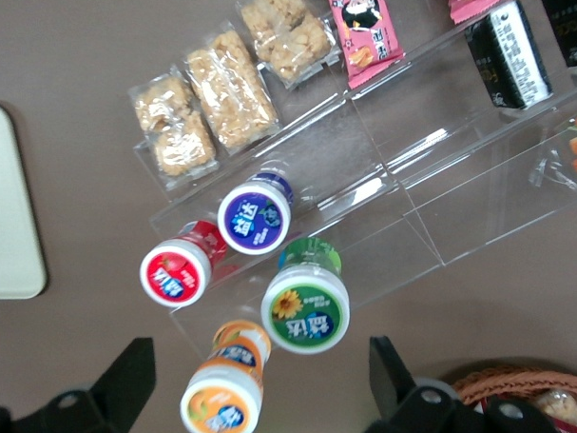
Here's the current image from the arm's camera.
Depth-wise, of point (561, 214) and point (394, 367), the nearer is point (394, 367).
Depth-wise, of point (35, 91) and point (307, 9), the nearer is point (307, 9).
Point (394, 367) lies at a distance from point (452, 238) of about 0.353m.
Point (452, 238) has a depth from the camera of 0.427m.
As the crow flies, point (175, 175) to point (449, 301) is 0.364m.
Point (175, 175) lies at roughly 0.404m from the camera.
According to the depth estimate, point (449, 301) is 0.458m from the camera.
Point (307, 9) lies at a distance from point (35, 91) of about 0.343m.
